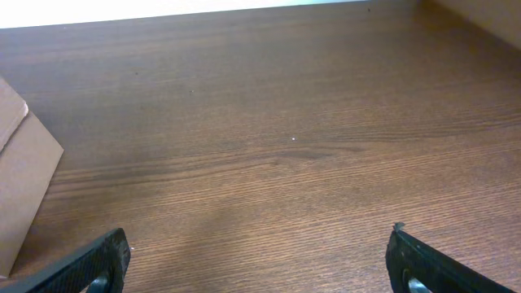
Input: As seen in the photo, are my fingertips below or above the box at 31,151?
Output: In the photo, the fingertips are below the box at 31,151.
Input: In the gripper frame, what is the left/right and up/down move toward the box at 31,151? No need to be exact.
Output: You'd move 21 cm left and 4 cm down.
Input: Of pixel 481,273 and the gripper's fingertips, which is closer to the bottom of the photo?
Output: Pixel 481,273 is nearer the bottom of the photo than the gripper's fingertips.
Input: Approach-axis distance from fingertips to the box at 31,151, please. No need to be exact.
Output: 15 cm in the pointing direction.
